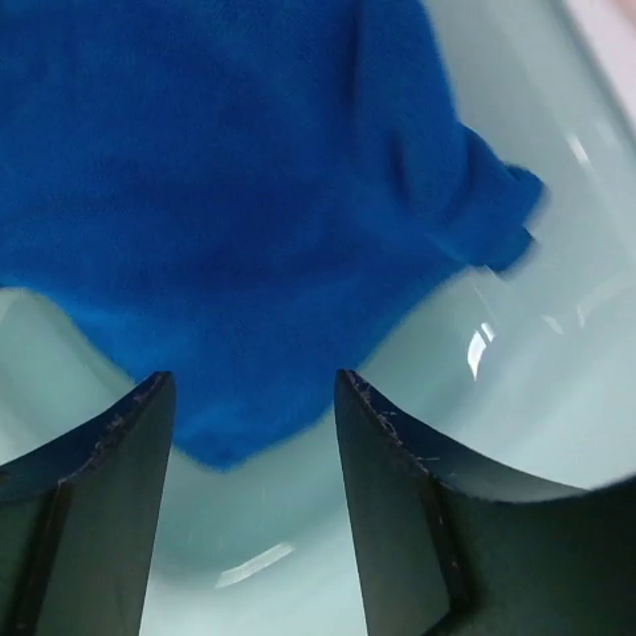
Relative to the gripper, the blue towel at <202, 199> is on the left.
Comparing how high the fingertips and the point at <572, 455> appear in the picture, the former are higher.
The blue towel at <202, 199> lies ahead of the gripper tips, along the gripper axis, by 7 centimeters.
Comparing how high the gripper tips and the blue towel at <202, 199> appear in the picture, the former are lower.
